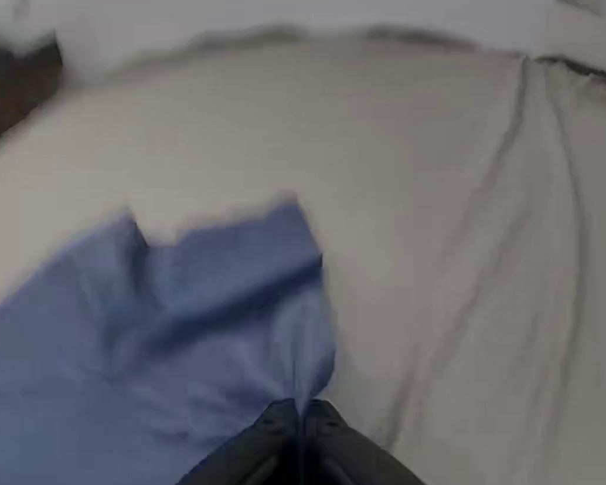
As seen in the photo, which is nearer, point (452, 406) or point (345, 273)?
point (452, 406)

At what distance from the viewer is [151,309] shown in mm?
239

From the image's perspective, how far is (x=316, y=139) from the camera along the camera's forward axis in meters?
0.421

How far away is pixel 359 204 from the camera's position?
0.320 m

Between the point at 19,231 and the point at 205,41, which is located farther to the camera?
the point at 205,41

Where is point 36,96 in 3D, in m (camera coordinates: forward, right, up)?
(1.086, -1.182, 0.679)

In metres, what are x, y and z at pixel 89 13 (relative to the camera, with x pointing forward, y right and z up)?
(0.972, -0.857, 0.956)

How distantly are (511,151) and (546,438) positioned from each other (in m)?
0.347

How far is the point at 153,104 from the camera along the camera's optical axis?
65.0cm

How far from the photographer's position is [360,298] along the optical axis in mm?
244

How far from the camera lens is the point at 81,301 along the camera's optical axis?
0.843 feet

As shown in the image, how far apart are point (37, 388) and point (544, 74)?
1.092 m

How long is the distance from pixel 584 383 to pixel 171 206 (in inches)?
16.62

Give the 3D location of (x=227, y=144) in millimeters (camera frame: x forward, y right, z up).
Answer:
(445, -104, 137)

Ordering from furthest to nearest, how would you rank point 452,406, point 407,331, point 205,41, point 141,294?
point 205,41 > point 141,294 > point 407,331 > point 452,406

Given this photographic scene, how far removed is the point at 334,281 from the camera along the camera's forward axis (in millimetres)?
258

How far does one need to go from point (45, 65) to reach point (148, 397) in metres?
1.643

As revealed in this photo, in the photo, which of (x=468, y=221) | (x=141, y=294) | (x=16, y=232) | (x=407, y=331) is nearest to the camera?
(x=407, y=331)

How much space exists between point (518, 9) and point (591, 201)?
0.823m

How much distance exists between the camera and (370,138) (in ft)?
1.350

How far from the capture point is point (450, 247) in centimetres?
26.8

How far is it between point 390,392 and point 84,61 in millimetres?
1663

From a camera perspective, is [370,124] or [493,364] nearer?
[493,364]
